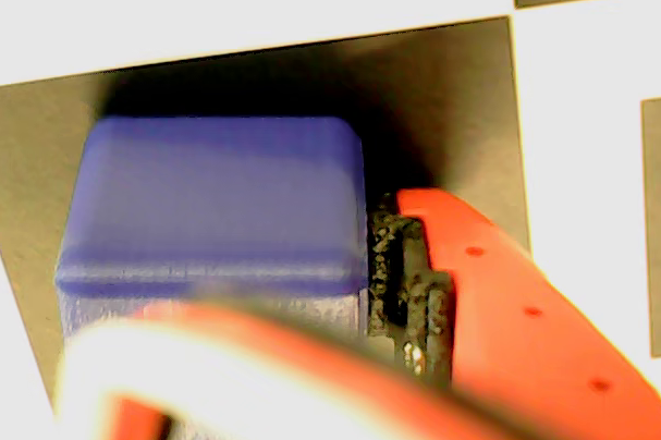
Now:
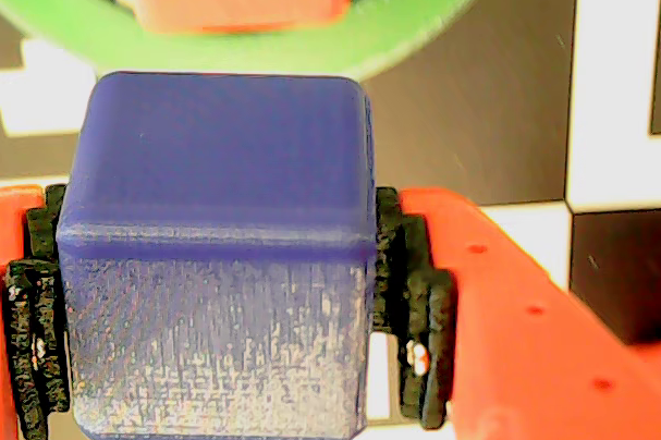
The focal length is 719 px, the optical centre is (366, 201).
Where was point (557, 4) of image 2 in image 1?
out of view
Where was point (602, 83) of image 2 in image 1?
out of view
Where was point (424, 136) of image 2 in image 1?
out of view
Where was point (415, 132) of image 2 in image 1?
out of view
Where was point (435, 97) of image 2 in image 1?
out of view
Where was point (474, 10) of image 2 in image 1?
out of view
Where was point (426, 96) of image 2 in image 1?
out of view
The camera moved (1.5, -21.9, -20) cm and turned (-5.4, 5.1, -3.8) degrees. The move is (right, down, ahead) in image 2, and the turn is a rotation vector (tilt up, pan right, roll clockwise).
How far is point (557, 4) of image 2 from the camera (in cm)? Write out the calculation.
Same point in image 1: out of view, so can't triangulate
Depth by eye ≈ 13.0 cm
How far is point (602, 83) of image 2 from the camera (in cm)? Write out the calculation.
Same point in image 1: out of view, so can't triangulate
Depth by eye ≈ 13.8 cm
